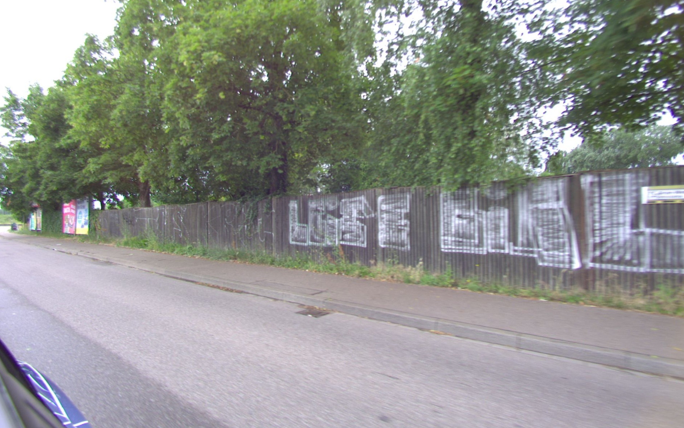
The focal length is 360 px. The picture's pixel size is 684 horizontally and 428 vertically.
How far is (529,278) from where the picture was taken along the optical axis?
6435 mm

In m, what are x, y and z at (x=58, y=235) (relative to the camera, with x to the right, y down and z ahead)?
(-23.03, 1.70, 28.99)

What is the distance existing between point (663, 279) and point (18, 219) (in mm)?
64691

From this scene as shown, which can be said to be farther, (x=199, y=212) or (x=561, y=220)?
(x=199, y=212)

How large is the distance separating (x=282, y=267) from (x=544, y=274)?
6.22 meters

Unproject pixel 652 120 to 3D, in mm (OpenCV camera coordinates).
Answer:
(6633, -1945, 7782)

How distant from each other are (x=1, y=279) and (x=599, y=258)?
44.1 feet

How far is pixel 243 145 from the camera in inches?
331

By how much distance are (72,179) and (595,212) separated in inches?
936

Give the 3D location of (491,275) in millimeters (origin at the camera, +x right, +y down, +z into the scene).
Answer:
(2831, 1120, 6854)

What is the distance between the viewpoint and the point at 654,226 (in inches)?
213

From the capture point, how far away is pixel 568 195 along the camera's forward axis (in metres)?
6.06

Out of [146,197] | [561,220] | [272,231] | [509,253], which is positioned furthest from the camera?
[146,197]

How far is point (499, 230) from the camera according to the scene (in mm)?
6793

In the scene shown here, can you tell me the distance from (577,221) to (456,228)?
2.09 meters

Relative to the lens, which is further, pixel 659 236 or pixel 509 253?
pixel 509 253

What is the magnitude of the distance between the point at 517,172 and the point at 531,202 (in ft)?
2.04

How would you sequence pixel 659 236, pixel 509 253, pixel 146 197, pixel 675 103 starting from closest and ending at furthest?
1. pixel 659 236
2. pixel 509 253
3. pixel 675 103
4. pixel 146 197

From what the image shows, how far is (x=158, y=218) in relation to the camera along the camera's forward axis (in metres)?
16.9

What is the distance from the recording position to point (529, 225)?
646 centimetres

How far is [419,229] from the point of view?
7.88 meters

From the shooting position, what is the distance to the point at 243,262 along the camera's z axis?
1077 centimetres

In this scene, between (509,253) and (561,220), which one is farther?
(509,253)
